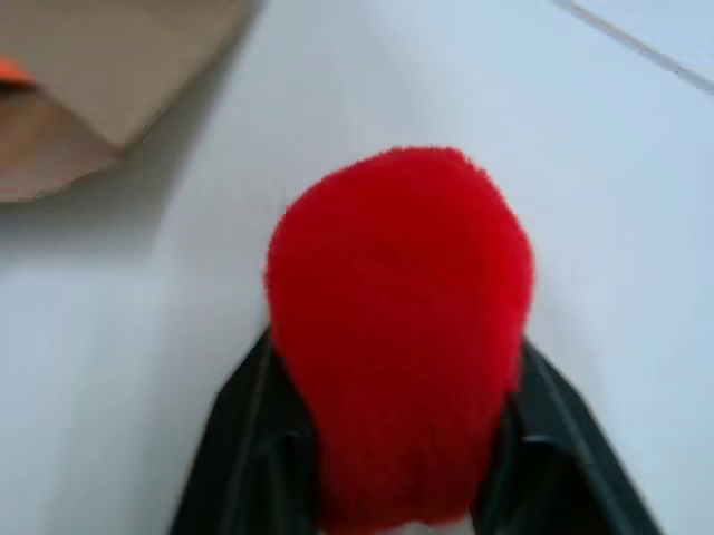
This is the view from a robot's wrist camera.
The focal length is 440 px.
From this vantage point, how far off is the red toy near <397, 323>? I need it in centimetres. Write numbers in words.
=> Six centimetres.
Which is farther from the spot the photo was taken from, the spot at <156, 237> or the spot at <479, 368>?
=> The spot at <156, 237>.
Need depth of the spot at <340, 313> from the camera. I need it in centimetres. Write numbers in words.
=> Six centimetres.
